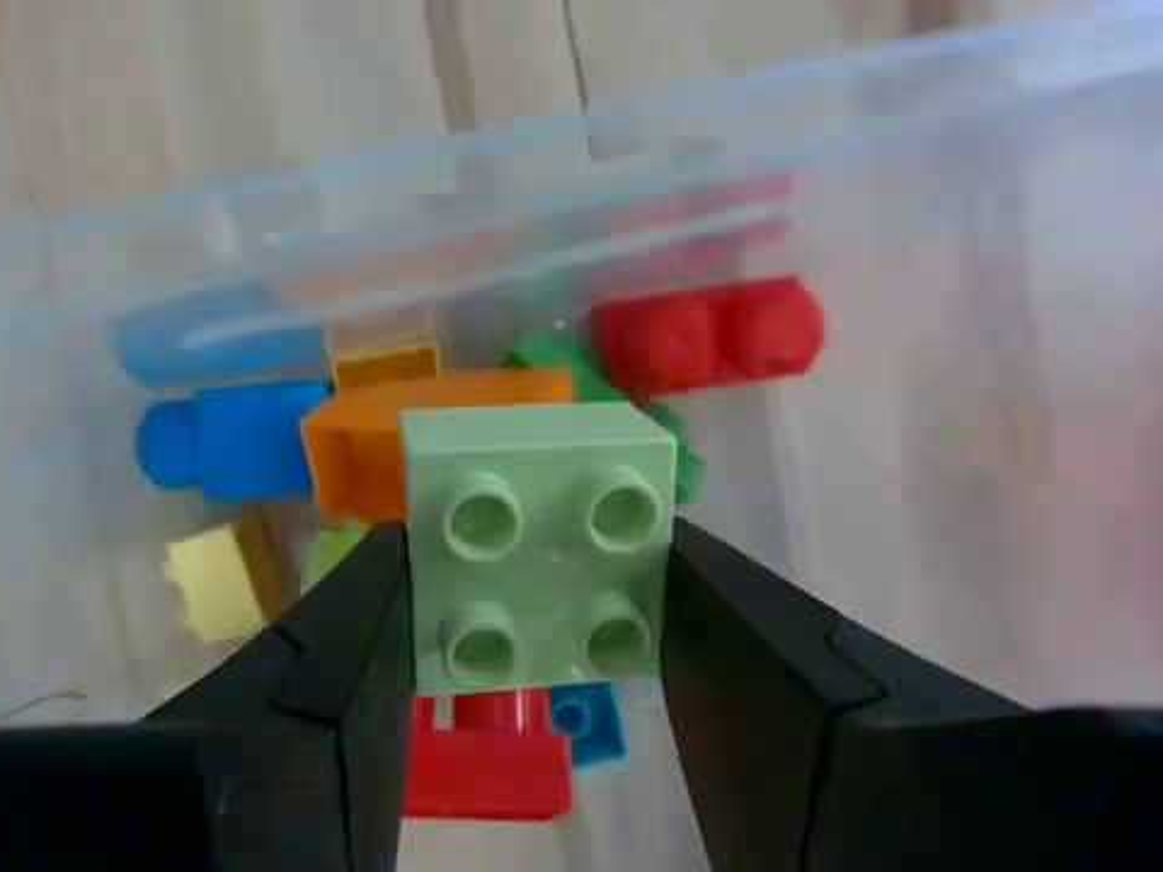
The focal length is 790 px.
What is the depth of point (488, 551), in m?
0.092
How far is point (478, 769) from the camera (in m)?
0.202
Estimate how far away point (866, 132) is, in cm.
26.3
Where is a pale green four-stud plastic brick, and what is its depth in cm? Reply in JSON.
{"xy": [539, 555], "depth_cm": 9.4}
